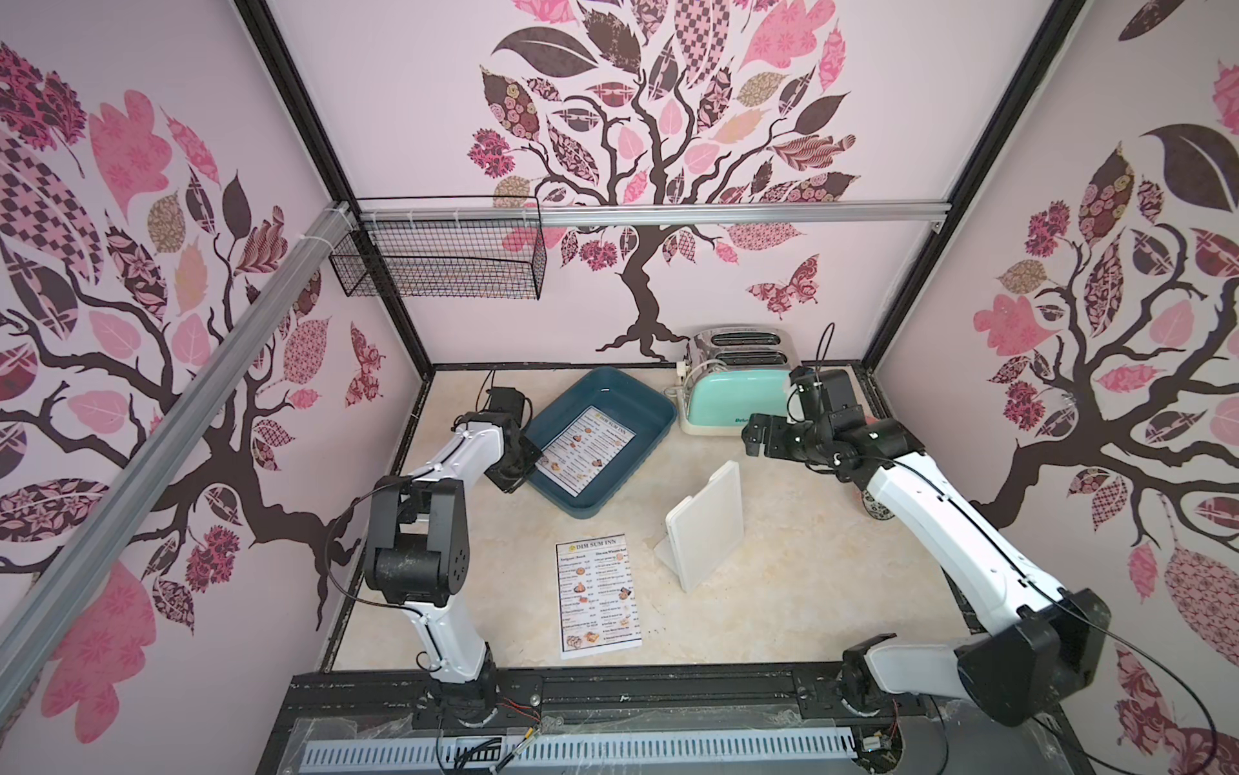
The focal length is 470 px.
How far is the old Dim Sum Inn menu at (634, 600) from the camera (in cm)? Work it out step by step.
Edge pixels: (628, 548), (641, 652)
True size ≈ 18.1 cm
Apparent size = √((641 − 628)² + (652 − 548)²) = 105 px
Depth = focal length × true size ÷ apparent size = 470 × 18.1 ÷ 105 = 81.0 cm
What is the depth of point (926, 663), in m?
0.546
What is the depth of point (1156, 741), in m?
0.612
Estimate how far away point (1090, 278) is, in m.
0.685
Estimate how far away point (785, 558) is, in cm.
90.6
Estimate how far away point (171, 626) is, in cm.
57.6
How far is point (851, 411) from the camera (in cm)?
59.9
